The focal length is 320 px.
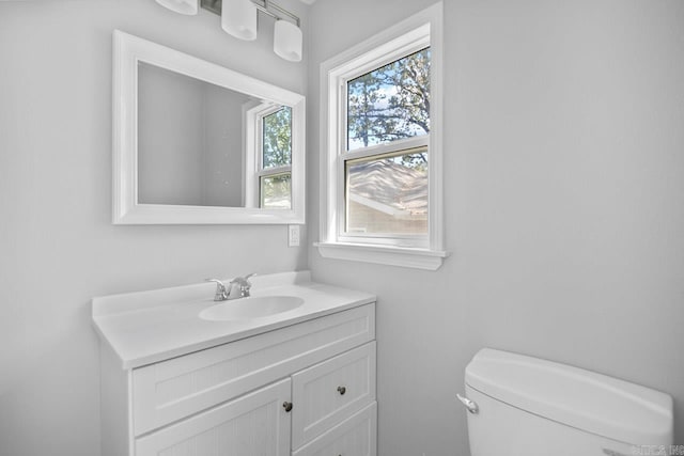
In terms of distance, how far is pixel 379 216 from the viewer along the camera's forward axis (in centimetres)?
158

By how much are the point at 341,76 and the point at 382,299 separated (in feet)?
3.97

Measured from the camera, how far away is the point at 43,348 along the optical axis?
41.6 inches

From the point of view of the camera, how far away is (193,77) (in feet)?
4.51

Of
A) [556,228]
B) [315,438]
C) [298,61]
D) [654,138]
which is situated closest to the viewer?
[654,138]

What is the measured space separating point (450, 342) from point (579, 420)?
0.51 m

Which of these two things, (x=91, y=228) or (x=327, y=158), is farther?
(x=327, y=158)

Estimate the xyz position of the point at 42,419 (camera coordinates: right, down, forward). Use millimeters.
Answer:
(-990, 632, 1050)

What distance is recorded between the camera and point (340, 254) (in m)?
1.66

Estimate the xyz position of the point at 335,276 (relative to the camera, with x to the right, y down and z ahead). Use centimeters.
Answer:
(-4, 26, 171)

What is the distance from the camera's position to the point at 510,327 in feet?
3.59

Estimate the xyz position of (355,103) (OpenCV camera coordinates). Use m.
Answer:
(0.07, -0.67, 1.71)

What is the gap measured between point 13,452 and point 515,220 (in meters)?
1.79

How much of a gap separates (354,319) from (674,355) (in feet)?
3.24

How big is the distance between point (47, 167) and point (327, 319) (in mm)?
1104

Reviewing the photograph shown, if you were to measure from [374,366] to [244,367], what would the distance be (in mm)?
696

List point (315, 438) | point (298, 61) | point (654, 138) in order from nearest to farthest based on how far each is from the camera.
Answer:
point (654, 138), point (315, 438), point (298, 61)

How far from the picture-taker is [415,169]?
144 centimetres

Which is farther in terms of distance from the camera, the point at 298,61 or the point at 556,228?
the point at 298,61

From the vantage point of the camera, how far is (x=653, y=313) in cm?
84

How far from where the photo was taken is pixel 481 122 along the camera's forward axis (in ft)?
3.79

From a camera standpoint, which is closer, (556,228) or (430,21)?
(556,228)

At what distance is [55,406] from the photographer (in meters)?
1.07
